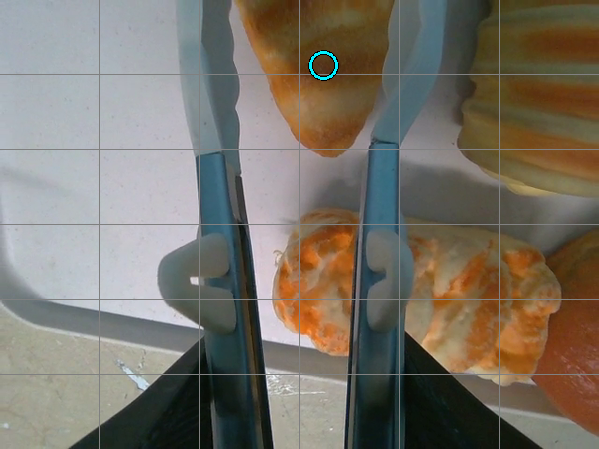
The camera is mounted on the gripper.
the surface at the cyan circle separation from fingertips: 9.4cm.
